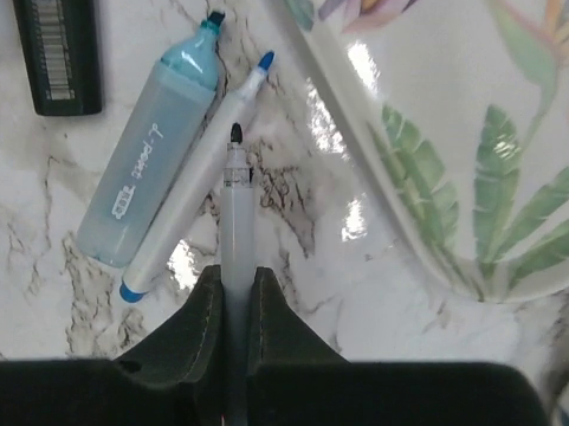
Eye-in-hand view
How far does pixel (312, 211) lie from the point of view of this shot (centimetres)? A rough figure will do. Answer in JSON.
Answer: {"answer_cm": 19}
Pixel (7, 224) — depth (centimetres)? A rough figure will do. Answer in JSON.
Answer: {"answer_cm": 18}
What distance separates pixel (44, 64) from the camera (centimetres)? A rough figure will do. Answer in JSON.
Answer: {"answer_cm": 15}
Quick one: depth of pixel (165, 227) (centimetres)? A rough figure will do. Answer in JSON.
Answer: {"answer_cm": 18}
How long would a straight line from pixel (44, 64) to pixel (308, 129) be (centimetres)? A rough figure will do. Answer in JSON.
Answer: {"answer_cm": 10}
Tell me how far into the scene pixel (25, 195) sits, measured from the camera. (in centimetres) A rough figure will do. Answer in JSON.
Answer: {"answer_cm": 18}
